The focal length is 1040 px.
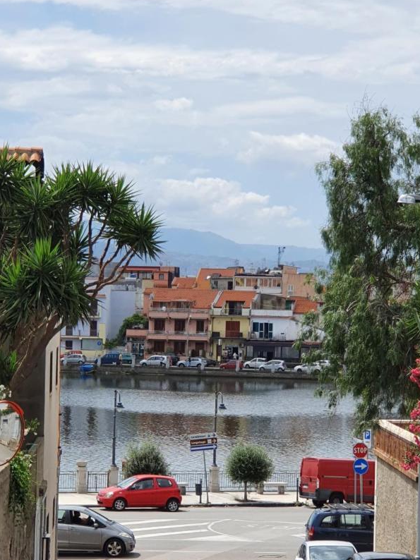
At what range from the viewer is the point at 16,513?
1583cm

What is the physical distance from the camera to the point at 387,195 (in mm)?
30411

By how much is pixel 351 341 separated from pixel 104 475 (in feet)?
93.5

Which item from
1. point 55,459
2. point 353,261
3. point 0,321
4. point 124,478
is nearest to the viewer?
point 0,321

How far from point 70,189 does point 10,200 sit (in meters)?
1.21

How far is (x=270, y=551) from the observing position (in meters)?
31.2

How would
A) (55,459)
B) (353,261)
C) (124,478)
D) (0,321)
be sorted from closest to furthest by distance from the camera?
1. (0,321)
2. (55,459)
3. (353,261)
4. (124,478)

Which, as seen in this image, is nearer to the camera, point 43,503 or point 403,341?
point 43,503

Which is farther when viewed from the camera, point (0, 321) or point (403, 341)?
point (403, 341)

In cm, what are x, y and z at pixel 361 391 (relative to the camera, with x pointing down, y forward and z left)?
(317, 2976, -431)

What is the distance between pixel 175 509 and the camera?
42.3 meters

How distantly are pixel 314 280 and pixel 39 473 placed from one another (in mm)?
16432

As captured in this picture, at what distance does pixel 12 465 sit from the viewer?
15.6 m

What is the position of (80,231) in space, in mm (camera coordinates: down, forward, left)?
(-1049, 22603, 2803)

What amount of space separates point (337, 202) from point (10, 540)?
17586 millimetres

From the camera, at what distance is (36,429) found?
68.4 ft

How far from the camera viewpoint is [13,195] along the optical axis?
816 inches

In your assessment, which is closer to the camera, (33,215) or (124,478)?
(33,215)

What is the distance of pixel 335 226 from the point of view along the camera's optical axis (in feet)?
102

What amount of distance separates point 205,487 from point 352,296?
23249 millimetres

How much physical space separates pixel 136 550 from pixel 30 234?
13.8 metres

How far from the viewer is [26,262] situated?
19.3 meters

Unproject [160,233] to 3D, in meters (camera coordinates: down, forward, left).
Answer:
(-0.99, 22.37, 1.06)
